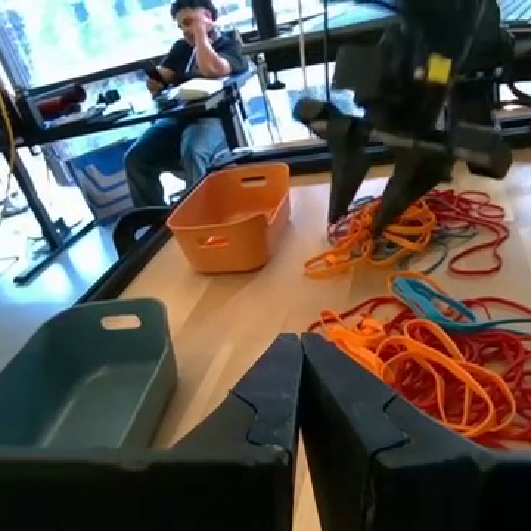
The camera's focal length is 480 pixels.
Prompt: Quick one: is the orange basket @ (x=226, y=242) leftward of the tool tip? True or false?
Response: True.

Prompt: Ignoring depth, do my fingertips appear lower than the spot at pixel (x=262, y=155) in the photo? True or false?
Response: True.

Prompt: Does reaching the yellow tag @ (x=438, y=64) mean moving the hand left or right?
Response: Right.

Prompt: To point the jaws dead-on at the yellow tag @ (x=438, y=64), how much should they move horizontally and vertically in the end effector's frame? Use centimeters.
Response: The sideways and vertical offset from the gripper's axis to the yellow tag @ (x=438, y=64) is 12.1 centimeters to the right and 7.8 centimeters up.

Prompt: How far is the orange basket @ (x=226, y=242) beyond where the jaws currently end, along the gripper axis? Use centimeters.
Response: 34.4 centimeters along the approach axis.

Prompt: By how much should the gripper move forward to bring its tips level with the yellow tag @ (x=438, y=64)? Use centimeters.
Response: Estimated 28.0 centimeters.

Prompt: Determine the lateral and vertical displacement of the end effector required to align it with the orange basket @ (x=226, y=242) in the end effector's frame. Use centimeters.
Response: The gripper should go 4.2 centimeters to the left and 7.7 centimeters down.

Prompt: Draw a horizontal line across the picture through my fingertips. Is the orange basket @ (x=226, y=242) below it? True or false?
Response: False.

